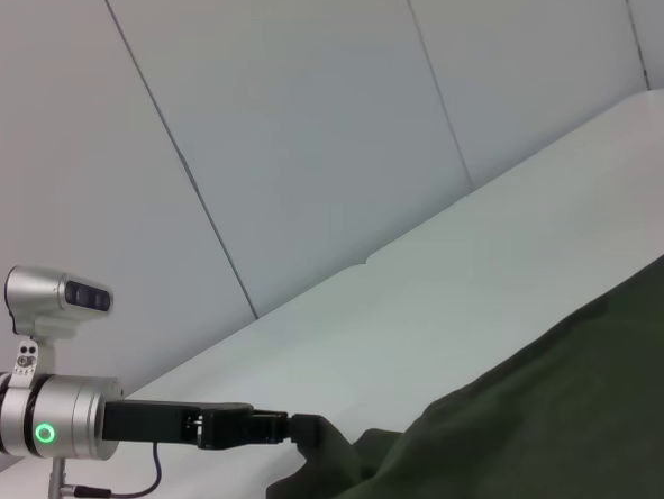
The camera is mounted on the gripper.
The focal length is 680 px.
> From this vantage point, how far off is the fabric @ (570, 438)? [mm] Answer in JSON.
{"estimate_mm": 425}
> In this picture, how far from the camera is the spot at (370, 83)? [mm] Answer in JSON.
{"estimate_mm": 937}
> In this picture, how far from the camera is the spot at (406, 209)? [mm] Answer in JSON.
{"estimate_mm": 989}
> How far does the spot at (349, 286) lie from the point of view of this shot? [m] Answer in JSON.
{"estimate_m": 0.853}
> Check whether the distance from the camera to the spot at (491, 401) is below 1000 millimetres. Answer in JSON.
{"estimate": true}
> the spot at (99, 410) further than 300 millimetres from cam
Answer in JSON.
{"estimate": true}
